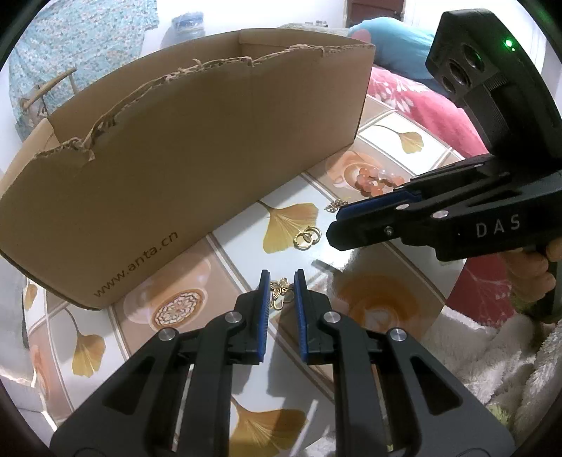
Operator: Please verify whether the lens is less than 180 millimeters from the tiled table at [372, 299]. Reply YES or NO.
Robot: YES
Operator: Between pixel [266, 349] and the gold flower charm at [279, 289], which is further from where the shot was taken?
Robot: The more distant is the gold flower charm at [279, 289].
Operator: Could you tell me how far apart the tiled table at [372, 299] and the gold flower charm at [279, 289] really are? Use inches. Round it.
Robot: Straight line: 2 inches.
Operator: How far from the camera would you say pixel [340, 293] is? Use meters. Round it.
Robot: Roughly 0.12 meters.
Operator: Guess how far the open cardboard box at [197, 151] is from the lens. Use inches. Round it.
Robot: I'd say 4 inches.
